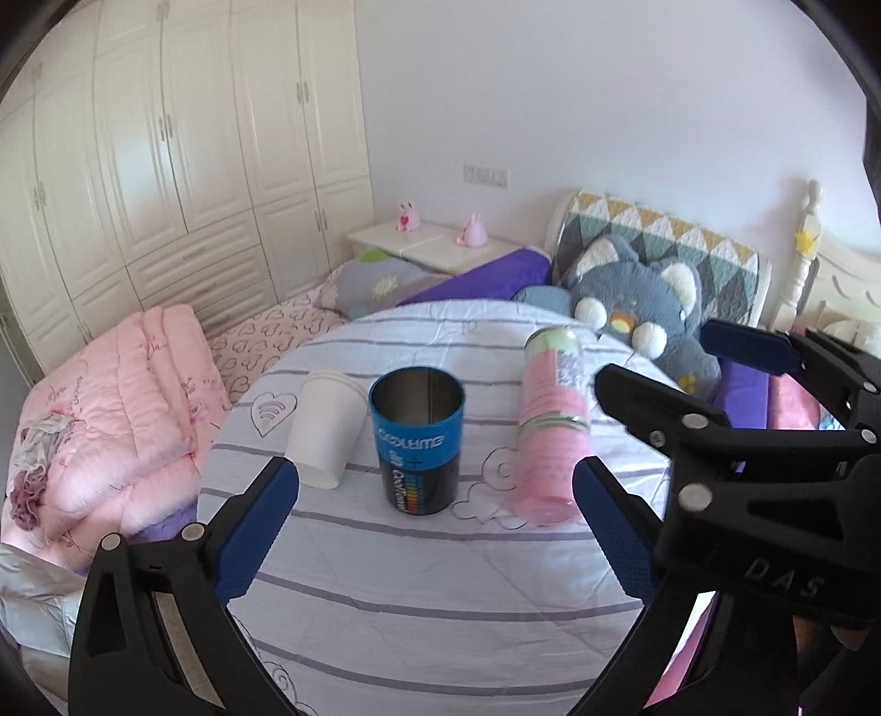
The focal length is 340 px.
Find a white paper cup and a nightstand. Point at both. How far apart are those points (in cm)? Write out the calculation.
White paper cup: at (322, 430), depth: about 27.2 cm
Nightstand: at (435, 248), depth: about 142.0 cm
Difference across the image: about 56.1 cm
Depth difference = 142.0 - 27.2 = 114.8 cm
Distance = sqrt(difference across the image^2 + depth difference^2) = sqrt(56.1^2 + 114.8^2) = 127.8 cm
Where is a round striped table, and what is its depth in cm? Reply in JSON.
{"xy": [441, 579], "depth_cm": 21.4}
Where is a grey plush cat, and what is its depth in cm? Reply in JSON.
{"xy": [645, 309], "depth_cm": 73.4}
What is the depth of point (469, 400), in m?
0.362
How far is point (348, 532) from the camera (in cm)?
24.6
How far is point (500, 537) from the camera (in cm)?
23.7
